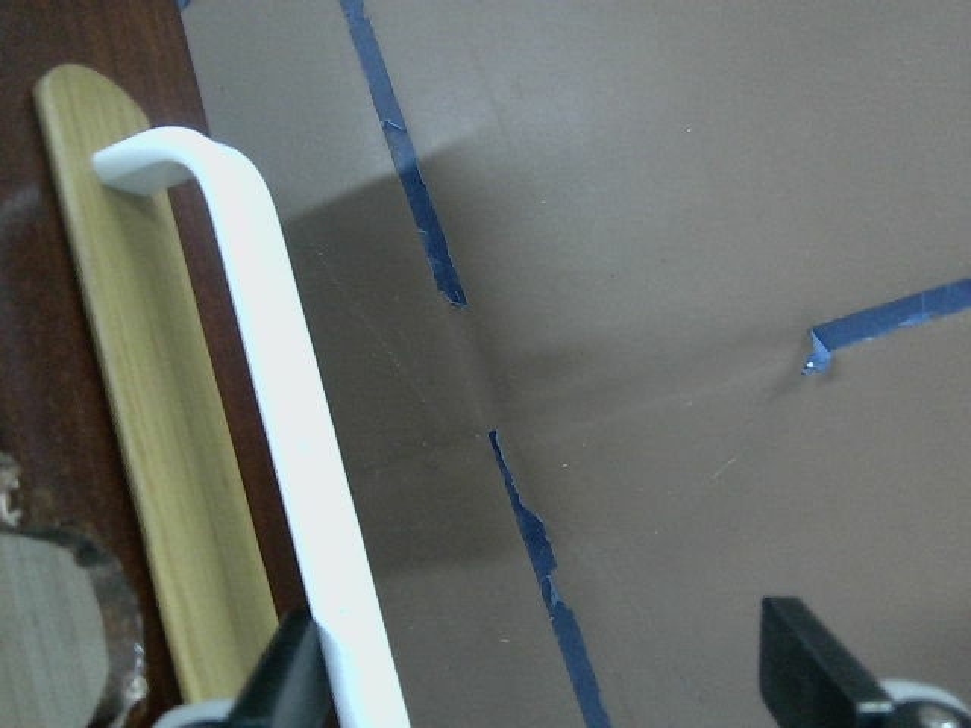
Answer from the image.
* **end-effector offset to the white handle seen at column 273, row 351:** Left: 54 millimetres, up: 63 millimetres and back: 16 millimetres.
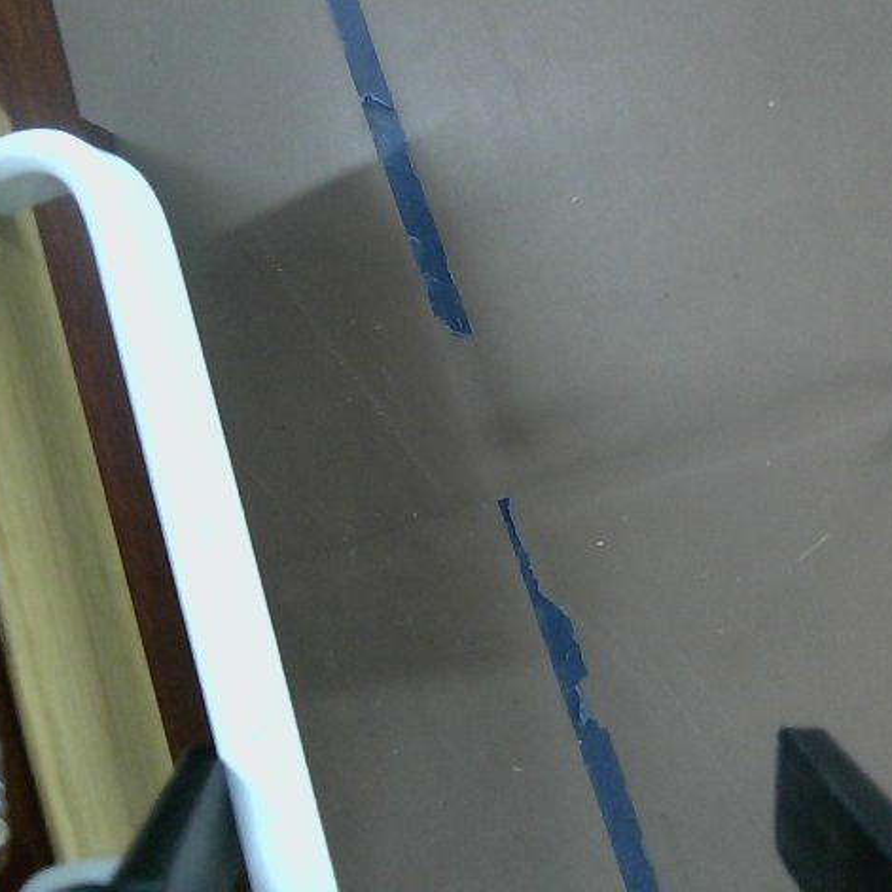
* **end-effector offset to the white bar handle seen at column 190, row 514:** Left: 50 millimetres, up: 49 millimetres and back: 19 millimetres.
